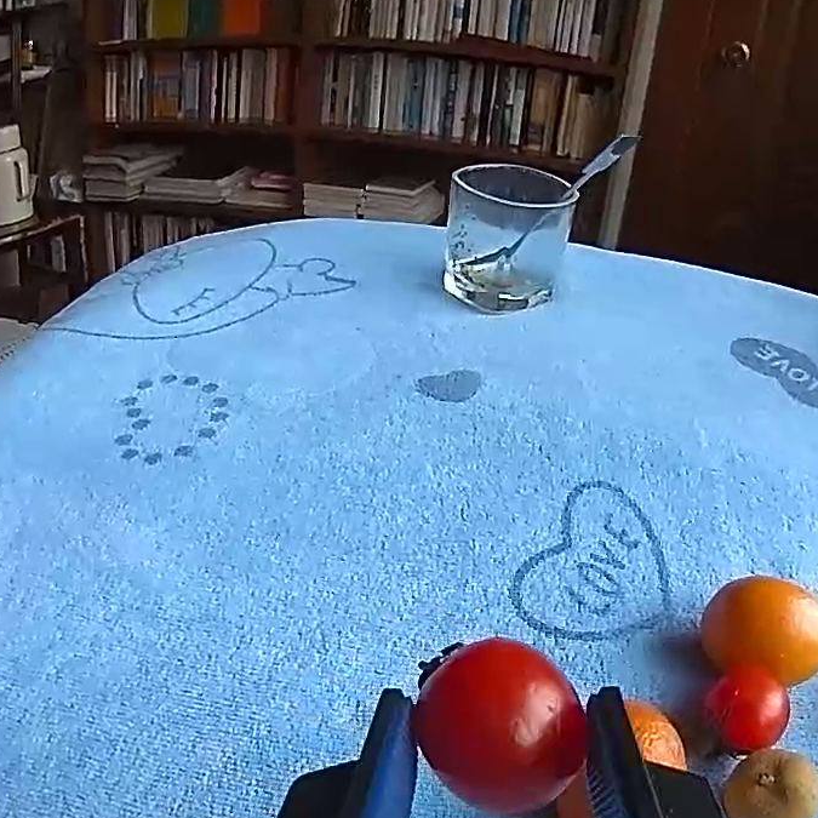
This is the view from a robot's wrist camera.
Should someone behind the camera, looking the same way, grab the small brown fruit at (773,794) with their left or right hand to avoid reaching across their body?
right
To bring the camera into contact with one of the red tomato at (497,718) or the small orange fruit at (760,619), which needs less travel?
the red tomato
Looking from the bottom of the picture upward, is the small brown fruit at (773,794) seen earlier than the small orange fruit at (760,619)?
yes
If the arm was aimed at the small brown fruit at (773,794) but stopped at the red tomato at (497,718), on which side of its target did it miss, left or right?
left
Applying a synthetic depth-of-field filter focused right near the lens, which would lose less detail, the small brown fruit at (773,794) or the red tomato at (497,718)?
the red tomato
